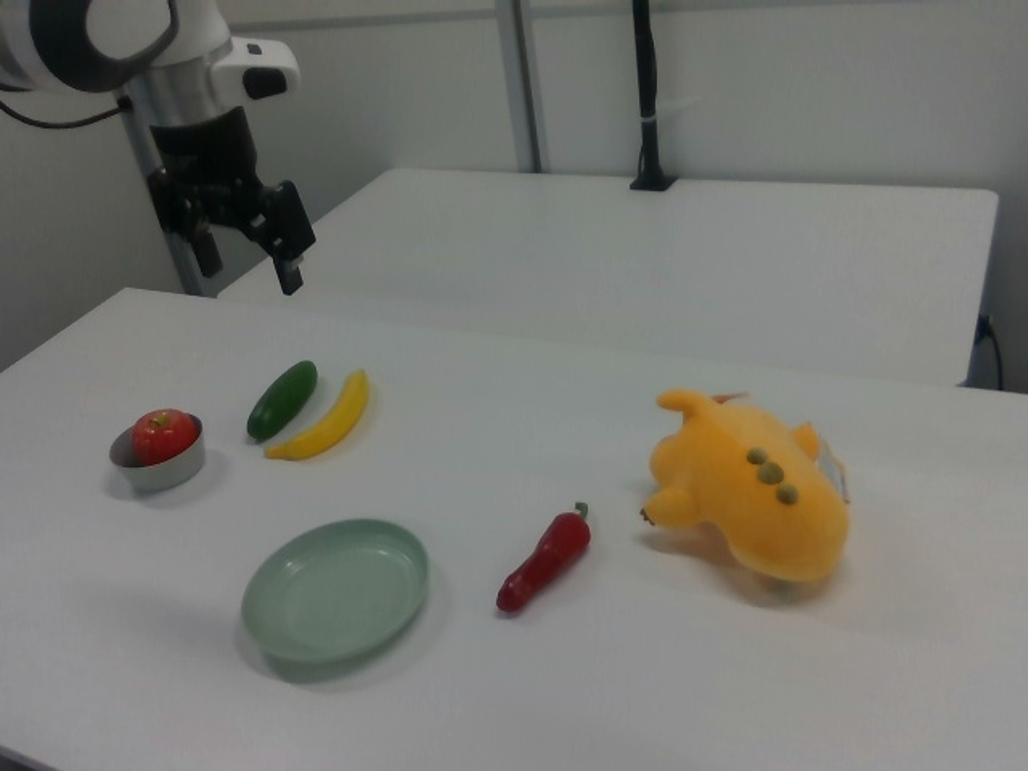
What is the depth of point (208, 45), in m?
0.728
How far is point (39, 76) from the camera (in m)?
0.639
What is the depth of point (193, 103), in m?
0.739
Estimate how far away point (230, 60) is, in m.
0.742
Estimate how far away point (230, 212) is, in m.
0.814
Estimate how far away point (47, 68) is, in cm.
62.8
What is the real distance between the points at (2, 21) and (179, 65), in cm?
12.7
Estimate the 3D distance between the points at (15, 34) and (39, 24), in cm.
2.1
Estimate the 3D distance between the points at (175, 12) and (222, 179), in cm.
13.5
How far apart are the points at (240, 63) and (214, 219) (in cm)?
15.0
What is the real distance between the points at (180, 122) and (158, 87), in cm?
3.0
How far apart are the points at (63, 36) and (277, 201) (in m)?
0.212
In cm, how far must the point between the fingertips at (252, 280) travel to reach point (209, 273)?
4.4
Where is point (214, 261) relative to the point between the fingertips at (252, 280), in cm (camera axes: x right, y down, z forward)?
-3.9, -1.9, 1.2
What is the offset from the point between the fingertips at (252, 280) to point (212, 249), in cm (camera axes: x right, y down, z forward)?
-3.9, -2.9, 0.7
